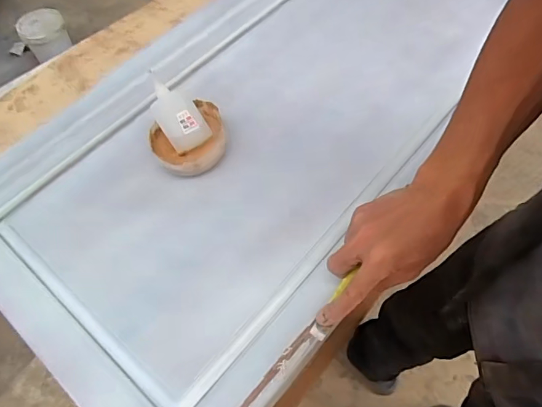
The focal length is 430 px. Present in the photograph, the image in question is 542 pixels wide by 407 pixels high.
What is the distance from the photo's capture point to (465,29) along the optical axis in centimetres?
66.6

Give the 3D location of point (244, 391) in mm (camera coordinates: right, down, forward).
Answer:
(-25, 176, 401)

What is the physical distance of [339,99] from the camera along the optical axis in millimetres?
586

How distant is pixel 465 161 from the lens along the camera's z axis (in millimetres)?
386

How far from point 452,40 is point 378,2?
14.3cm

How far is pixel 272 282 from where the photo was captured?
0.461 m

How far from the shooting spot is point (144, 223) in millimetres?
511

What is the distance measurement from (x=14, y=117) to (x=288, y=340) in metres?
0.553

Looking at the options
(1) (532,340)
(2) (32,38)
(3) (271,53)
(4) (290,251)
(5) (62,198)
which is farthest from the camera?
(2) (32,38)

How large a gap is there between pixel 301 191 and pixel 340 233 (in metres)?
0.071

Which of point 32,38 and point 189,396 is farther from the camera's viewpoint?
point 32,38

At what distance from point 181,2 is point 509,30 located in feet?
2.039

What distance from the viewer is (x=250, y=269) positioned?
1.547 ft

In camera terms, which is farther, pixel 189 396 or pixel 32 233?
pixel 32 233

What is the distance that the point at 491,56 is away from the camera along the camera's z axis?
0.380 m

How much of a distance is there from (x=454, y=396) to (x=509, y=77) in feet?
3.265

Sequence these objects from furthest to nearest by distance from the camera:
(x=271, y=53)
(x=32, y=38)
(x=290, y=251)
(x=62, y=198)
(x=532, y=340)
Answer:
1. (x=32, y=38)
2. (x=271, y=53)
3. (x=62, y=198)
4. (x=290, y=251)
5. (x=532, y=340)

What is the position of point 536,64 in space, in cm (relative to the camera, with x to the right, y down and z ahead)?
(21.6, -11.3, 35.6)

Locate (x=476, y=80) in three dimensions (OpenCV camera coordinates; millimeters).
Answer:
(182, -108, 386)

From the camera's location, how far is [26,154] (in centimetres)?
56.5

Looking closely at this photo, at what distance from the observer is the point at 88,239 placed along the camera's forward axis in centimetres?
50.5

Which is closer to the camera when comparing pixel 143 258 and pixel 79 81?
pixel 143 258

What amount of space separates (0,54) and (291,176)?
1.945 m
